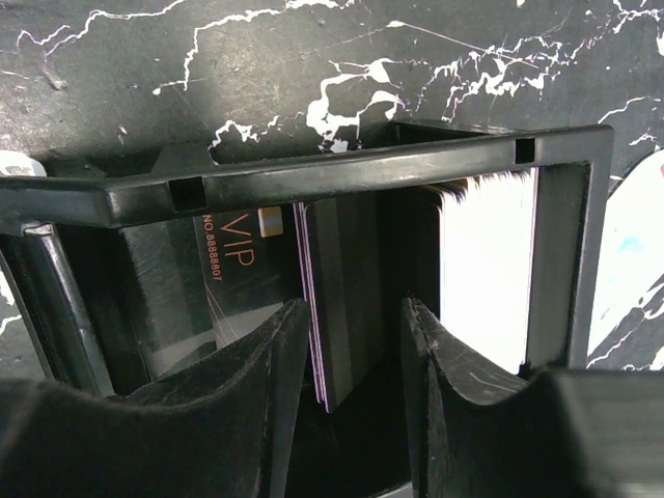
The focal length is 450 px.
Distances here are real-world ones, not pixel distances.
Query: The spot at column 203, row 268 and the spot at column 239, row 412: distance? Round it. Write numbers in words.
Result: eleven centimetres
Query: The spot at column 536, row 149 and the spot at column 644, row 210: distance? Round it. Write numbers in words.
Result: eighteen centimetres
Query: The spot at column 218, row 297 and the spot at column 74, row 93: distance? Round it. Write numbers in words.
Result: nine centimetres
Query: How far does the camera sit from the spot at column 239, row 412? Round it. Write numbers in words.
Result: eight centimetres
